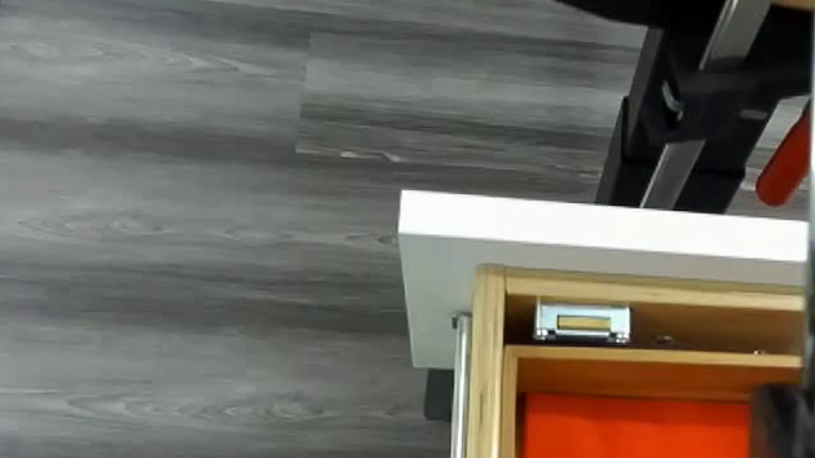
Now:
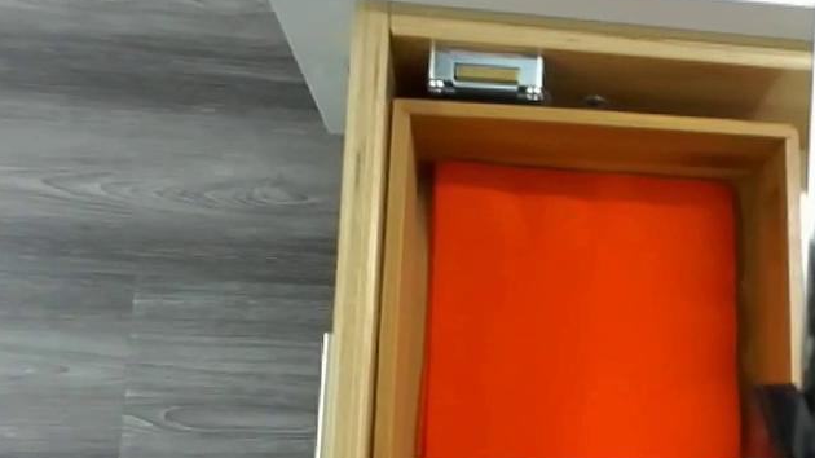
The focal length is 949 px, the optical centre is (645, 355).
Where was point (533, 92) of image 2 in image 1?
[622, 337]
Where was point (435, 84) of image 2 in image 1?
[540, 333]
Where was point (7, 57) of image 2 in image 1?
[44, 288]
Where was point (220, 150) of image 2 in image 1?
[242, 369]
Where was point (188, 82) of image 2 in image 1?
[214, 307]
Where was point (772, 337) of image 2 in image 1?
out of view
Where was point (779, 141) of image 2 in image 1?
out of view
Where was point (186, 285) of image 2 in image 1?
out of view
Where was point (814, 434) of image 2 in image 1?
on the gripper
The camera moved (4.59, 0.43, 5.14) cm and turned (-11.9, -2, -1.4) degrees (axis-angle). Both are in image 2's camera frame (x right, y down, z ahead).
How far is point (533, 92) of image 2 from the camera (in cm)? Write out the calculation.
In image 1: (622, 337)
Lens distortion: small
Without the rotation = (622, 337) rotated by (11.9, 2, 1.4) degrees = (658, 136)
Disparity in x = 658 - 533 = 125 px
Pixels from centre = 658 - 645 = 13 px
Depth = (focal length * move right - pixels from centre * move ahead) / disparity = (949 * 4.59 - 13 * 5.14) / 125 = (4355.91 - 66.82) / 125 = 4289.09 / 125 = 34.3 cm
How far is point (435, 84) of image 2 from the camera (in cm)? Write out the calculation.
In image 1: (540, 333)
Lens distortion: small
Without the rotation = (540, 333) rotated by (11.9, 2, 1.4) degrees = (574, 130)
Disparity in x = 574 - 435 = 139 px
Pixels from centre = 574 - 645 = -71 px
Depth = (focal length * move right - pixels from centre * move ahead) / disparity = (949 * 4.59 - (-71) * 5.14) / 139 = (4355.91 - (-364.94)) / 139 = 4720.85 / 139 = 34.0 cm
